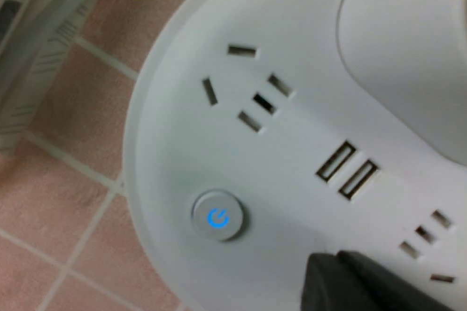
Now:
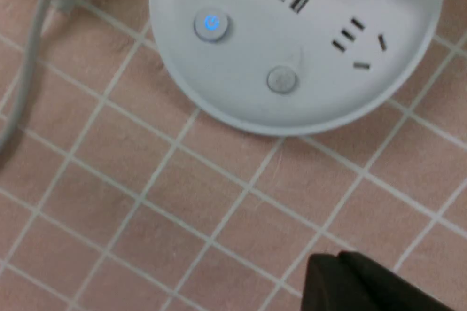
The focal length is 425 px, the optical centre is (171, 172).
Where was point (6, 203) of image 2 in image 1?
out of view
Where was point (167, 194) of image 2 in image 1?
out of view
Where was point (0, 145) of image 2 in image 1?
out of view
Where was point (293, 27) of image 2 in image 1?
[344, 221]
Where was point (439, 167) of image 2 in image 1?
out of view
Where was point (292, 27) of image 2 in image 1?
[341, 221]
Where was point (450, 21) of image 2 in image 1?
out of view
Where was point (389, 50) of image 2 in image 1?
out of view
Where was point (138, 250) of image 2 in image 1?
out of view
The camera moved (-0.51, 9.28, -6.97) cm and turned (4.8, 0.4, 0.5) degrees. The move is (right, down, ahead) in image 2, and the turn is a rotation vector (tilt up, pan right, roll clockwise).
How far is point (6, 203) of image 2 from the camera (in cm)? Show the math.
In image 1: out of view, so can't triangulate
Depth by eye ≈ 25.0 cm
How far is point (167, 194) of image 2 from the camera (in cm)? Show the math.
In image 1: out of view, so can't triangulate
Depth by eye ≈ 24.5 cm
